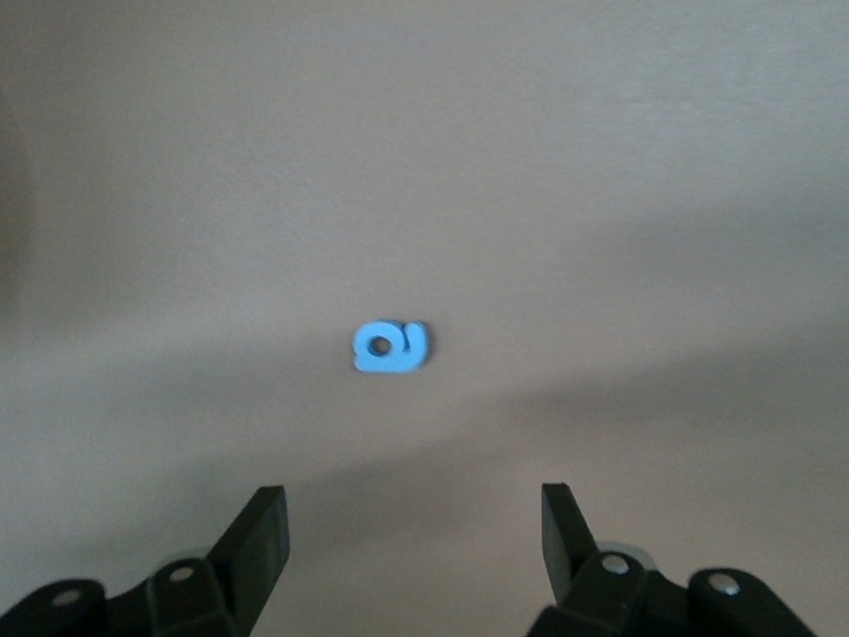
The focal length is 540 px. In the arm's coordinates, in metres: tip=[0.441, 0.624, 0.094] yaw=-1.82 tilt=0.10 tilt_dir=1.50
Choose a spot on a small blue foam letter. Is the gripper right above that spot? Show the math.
Small blue foam letter: at (405, 356)
Spot straight below the gripper: (445, 401)
Offset right in the picture ≈ -0.019 m
Offset up in the picture ≈ 0.024 m
Picture right, in the arm's axes = (cos(yaw), sin(yaw)) = (cos(-1.82), sin(-1.82)) = (-0.247, -0.969)
Picture up, in the arm's axes = (-sin(yaw), cos(yaw)) = (0.969, -0.247)
Move = offset right * picture right + offset up * picture up = -0.019 * (-0.247, -0.969) + 0.024 * (0.969, -0.247) = (0.028, 0.012) m
Goal = tip + move = (0.441, 0.624) + (0.028, 0.012) = (0.469, 0.636) m
Length of the move = sqrt(0.028^2 + 0.012^2) = 0.030 m
Lined up (within 0.02 m)? 0.030 >= 0.02, so no
